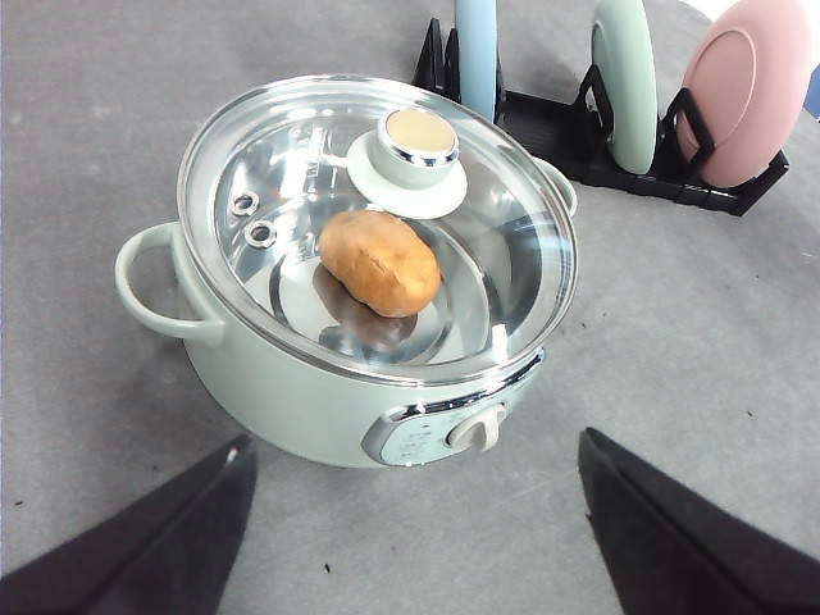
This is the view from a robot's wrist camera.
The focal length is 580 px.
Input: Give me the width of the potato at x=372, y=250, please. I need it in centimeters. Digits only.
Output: 6.0
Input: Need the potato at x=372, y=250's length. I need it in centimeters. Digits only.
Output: 9.1
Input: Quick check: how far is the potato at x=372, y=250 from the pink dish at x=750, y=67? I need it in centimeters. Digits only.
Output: 44.6
